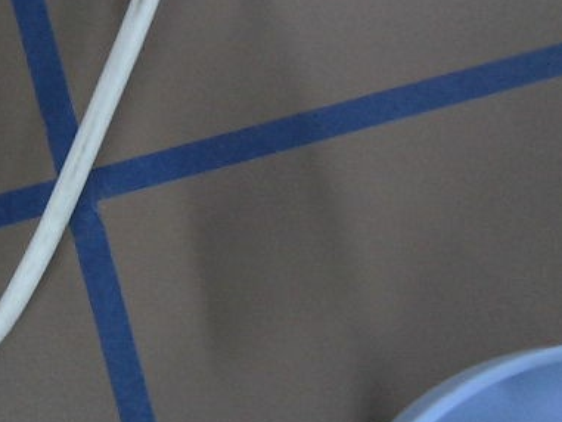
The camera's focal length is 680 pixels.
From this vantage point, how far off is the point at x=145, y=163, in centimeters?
20.8 cm
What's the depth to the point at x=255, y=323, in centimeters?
21.0 cm
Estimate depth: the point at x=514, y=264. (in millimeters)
219 mm
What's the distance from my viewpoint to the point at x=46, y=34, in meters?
0.207 m
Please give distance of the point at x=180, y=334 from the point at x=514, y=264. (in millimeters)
105 mm
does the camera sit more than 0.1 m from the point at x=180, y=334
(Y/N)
Y
